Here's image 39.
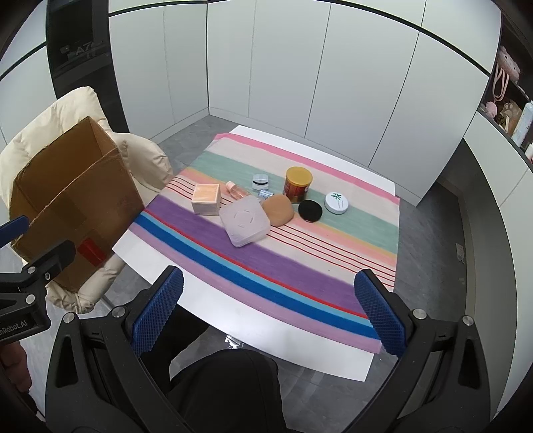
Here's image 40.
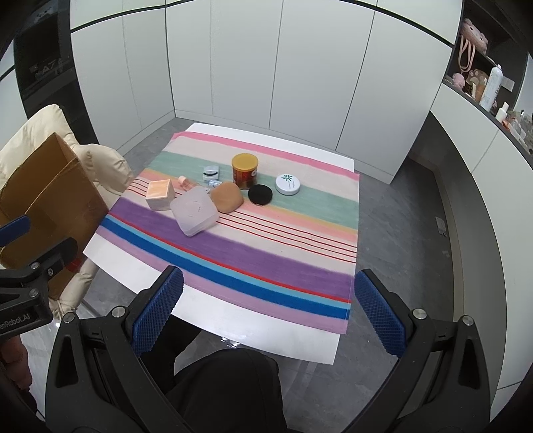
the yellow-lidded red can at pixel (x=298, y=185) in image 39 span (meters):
0.083
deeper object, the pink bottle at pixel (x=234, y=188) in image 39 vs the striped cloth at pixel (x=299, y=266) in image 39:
pink bottle
